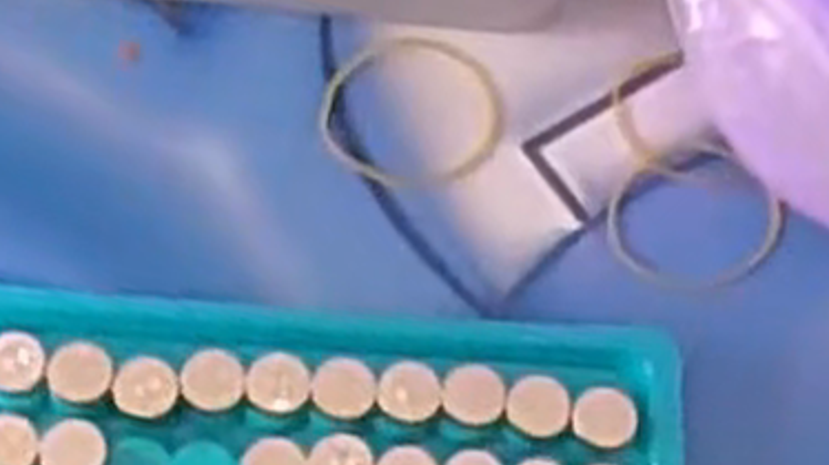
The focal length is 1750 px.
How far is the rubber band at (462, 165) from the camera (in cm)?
34.2
